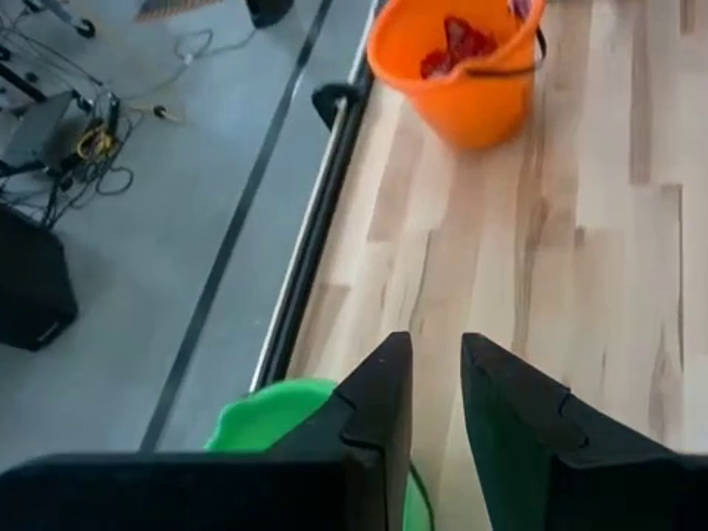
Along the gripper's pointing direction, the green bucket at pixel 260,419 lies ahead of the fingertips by 18.7 cm.
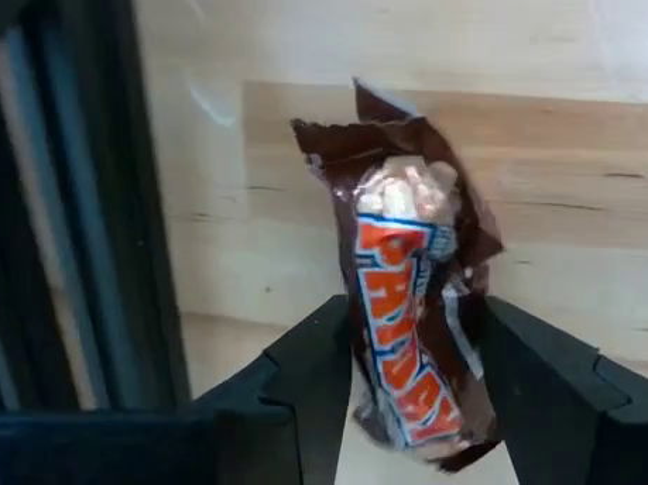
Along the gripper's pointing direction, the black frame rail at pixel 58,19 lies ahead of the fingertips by 0.9 cm.
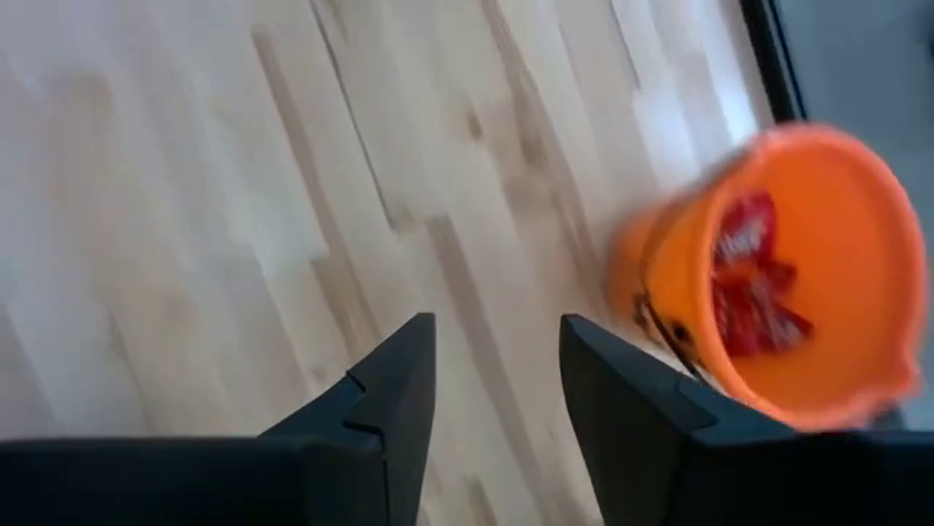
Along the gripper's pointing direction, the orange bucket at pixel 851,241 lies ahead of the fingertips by 19.5 cm.
